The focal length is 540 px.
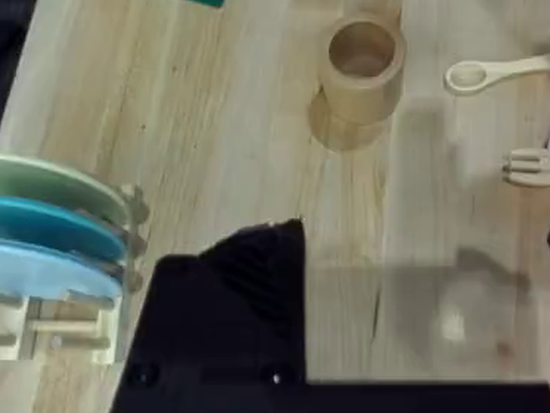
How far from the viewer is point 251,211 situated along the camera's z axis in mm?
395

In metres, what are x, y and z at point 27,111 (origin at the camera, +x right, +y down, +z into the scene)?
(-0.201, -0.078, 0.449)

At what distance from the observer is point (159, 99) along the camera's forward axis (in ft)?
1.419

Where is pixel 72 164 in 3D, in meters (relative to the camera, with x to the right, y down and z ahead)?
(-0.157, -0.033, 0.430)

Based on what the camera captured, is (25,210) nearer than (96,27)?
Yes

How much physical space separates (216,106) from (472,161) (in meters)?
0.199

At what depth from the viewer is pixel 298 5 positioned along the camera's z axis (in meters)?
0.435

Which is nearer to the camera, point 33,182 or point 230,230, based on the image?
point 33,182

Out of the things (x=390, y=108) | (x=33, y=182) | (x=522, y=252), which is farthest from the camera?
(x=390, y=108)

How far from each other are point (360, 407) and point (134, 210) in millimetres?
333

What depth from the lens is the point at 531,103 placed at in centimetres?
38.1

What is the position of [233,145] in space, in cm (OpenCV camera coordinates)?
(-3.1, -4.7, 41.2)

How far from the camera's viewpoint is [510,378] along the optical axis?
33.9 centimetres

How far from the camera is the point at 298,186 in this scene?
39.4 cm

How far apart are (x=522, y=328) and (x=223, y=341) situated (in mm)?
289

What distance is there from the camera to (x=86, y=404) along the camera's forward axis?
0.379 meters

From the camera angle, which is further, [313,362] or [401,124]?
[401,124]

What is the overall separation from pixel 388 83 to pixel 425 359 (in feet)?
0.599

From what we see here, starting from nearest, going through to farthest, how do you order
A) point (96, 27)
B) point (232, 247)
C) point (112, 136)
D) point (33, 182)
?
point (232, 247) < point (33, 182) < point (112, 136) < point (96, 27)

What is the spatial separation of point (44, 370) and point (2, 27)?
1.298 meters

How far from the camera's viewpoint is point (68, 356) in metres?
0.390

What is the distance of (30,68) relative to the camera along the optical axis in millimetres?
460

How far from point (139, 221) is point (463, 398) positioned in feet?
1.121
